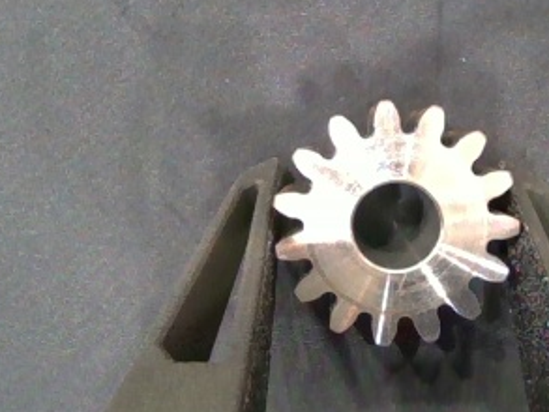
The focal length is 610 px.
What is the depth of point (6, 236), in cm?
12.7
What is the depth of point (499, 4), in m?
0.122
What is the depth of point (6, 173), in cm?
12.6
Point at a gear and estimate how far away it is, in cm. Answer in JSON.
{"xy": [400, 221], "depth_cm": 11.8}
